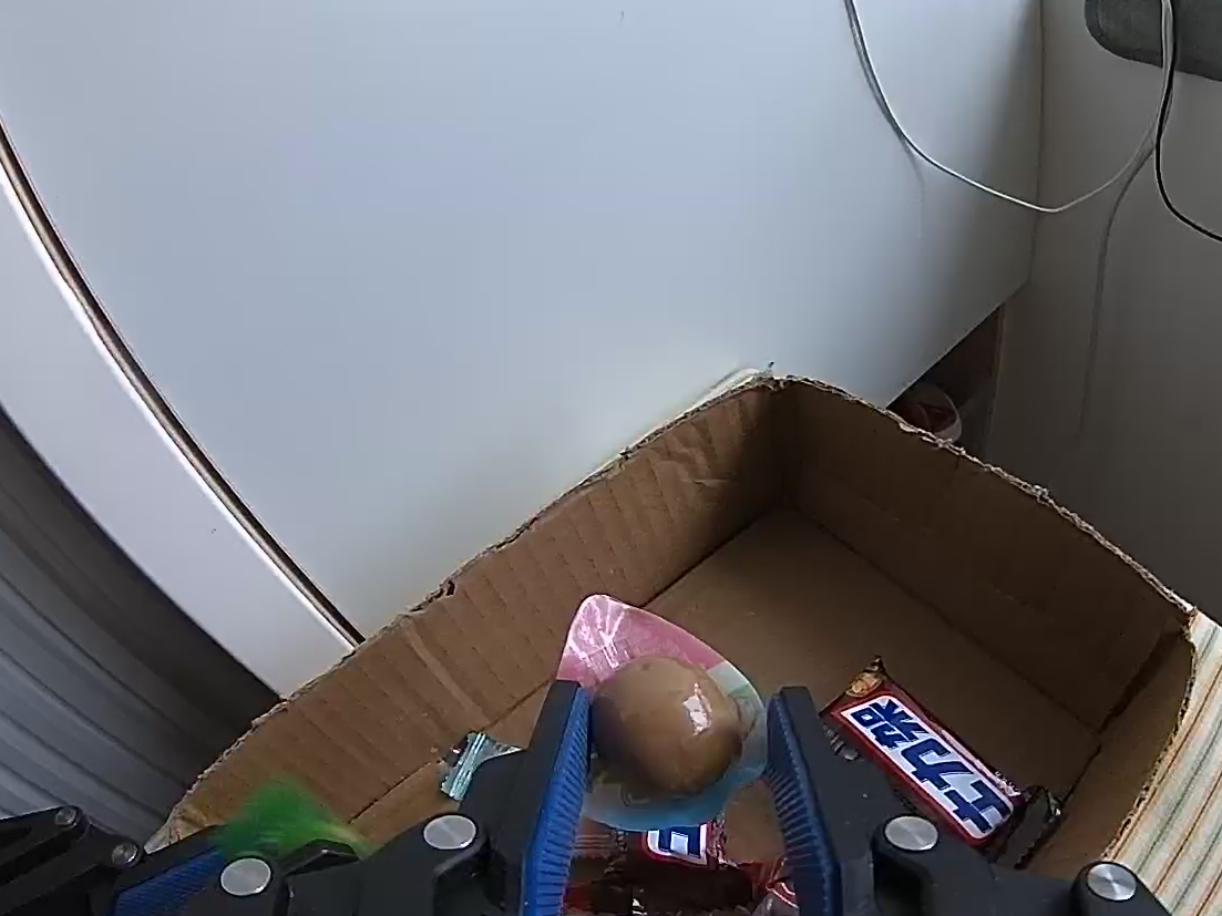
> In image coordinates, must the box at <793, 524> move up or down to reach the brown ball sweet?
1: down
2: up
1
> Quick one: is the box at <793, 524> farther from the lens than the brown ball sweet, or closer?
1: closer
2: farther
2
> Is a finger opening of 0.4 inches too small for the brown ball sweet?
1: No
2: Yes
2
